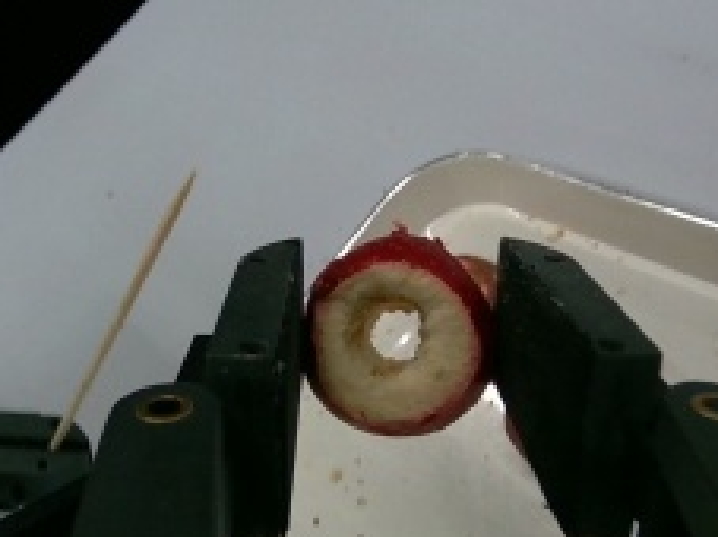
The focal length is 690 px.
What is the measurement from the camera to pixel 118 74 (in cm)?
44.2

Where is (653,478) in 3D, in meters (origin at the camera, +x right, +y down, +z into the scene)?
(0.029, 0.021, 0.069)

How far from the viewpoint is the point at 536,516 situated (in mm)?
168

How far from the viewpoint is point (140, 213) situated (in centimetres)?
33.3

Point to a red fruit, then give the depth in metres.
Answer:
[400,336], 0.214 metres

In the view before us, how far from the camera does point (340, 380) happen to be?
0.284ft

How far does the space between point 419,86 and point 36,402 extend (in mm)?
210

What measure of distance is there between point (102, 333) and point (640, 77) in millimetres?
233

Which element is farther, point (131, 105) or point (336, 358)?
point (131, 105)

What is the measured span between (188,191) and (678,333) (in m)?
0.220

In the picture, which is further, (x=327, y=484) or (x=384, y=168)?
(x=384, y=168)

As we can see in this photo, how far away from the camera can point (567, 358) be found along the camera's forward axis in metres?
0.075

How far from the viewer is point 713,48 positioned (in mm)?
222

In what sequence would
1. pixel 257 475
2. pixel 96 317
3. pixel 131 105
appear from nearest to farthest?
pixel 257 475
pixel 96 317
pixel 131 105

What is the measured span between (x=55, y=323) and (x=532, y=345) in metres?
0.285

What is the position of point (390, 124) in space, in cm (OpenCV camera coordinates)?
(1.3, -5.9, 27.9)

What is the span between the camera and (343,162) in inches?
11.04

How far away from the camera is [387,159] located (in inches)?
10.56
